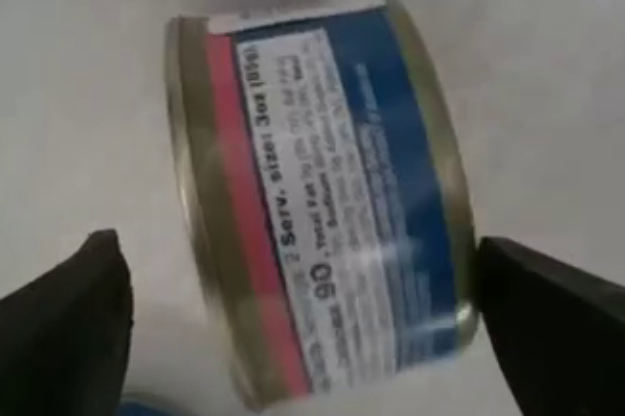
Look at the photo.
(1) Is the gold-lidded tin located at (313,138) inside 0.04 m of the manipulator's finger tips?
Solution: Yes
